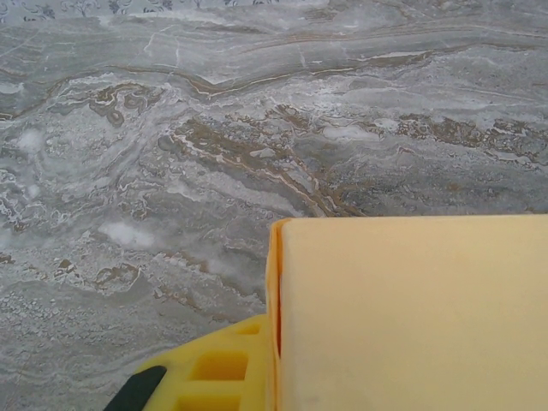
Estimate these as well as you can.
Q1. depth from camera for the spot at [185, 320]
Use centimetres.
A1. 16.1 cm

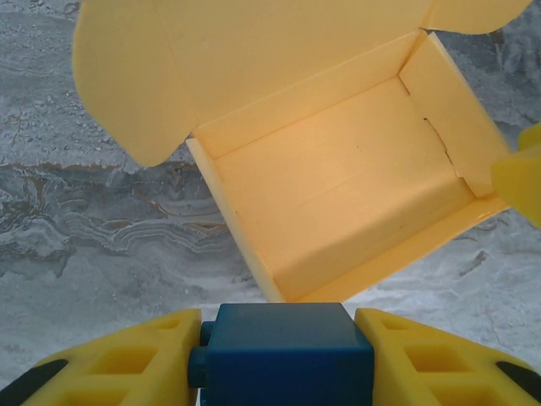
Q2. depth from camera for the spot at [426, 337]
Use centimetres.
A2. 7.4 cm

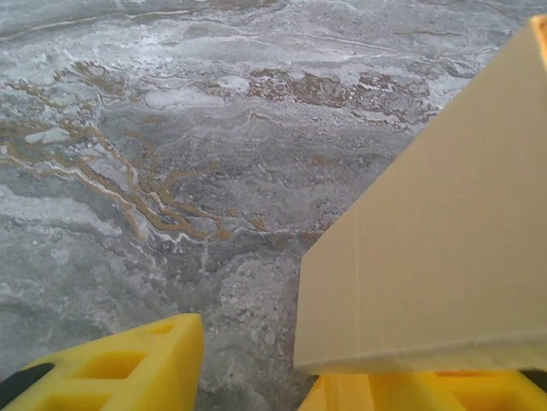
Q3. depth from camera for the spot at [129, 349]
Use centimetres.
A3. 7.0 cm

